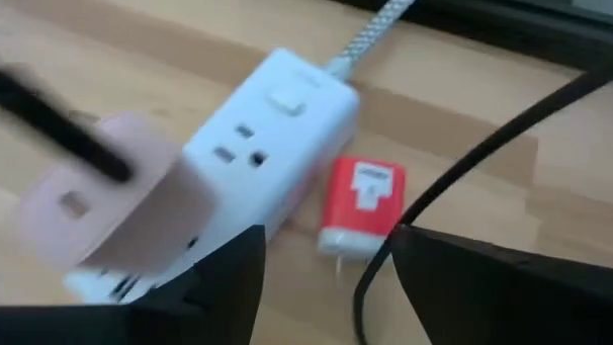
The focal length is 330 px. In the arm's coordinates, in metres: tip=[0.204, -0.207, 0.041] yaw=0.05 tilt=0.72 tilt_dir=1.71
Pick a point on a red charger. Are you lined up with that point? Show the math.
Red charger: pixel (361, 203)
Spot straight below the gripper: (326, 254)
Error right in the image ~ 0.015 m
Error up in the image ~ 0.021 m
Image right, in the arm's axes = (cos(yaw), sin(yaw)) = (cos(0.05), sin(0.05)) = (0.999, 0.050)
Image up, in the arm's axes = (-sin(yaw), cos(yaw)) = (-0.050, 0.999)
Move = error right * image right + error up * image up = 0.015 * (0.999, 0.050) + 0.021 * (-0.050, 0.999) = (0.014, 0.022) m
Target = tip + move = (0.204, -0.207) + (0.014, 0.022) = (0.218, -0.185) m
Length of the move = sqrt(0.014**2 + 0.022**2) = 0.026 m
Lined up (within 0.02 m)? 0.026 >= 0.02, so no
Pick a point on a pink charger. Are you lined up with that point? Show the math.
Pink charger: pixel (113, 199)
Spot straight below the gripper: (326, 254)
Error right in the image ~ -0.055 m
Error up in the image ~ 0.005 m
Image right, in the arm's axes = (cos(yaw), sin(yaw)) = (cos(0.05), sin(0.05)) = (0.999, 0.050)
Image up, in the arm's axes = (-sin(yaw), cos(yaw)) = (-0.050, 0.999)
Move = error right * image right + error up * image up = -0.055 * (0.999, 0.050) + 0.005 * (-0.050, 0.999) = (-0.055, 0.002) m
Target = tip + move = (0.204, -0.207) + (-0.055, 0.002) = (0.149, -0.205) m
Length of the move = sqrt((-0.055)**2 + 0.002**2) = 0.055 m
Lined up (within 0.02 m)? 0.055 >= 0.02, so no
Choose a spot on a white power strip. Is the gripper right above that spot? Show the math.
White power strip: pixel (265, 128)
Spot straight below the gripper: (326, 254)
Error right in the image ~ -0.025 m
Error up in the image ~ 0.047 m
Image right, in the arm's axes = (cos(yaw), sin(yaw)) = (cos(0.05), sin(0.05)) = (0.999, 0.050)
Image up, in the arm's axes = (-sin(yaw), cos(yaw)) = (-0.050, 0.999)
Move = error right * image right + error up * image up = -0.025 * (0.999, 0.050) + 0.047 * (-0.050, 0.999) = (-0.027, 0.046) m
Target = tip + move = (0.204, -0.207) + (-0.027, 0.046) = (0.177, -0.161) m
Length of the move = sqrt((-0.027)**2 + 0.046**2) = 0.053 m
Lined up (within 0.02 m)? 0.053 >= 0.02, so no
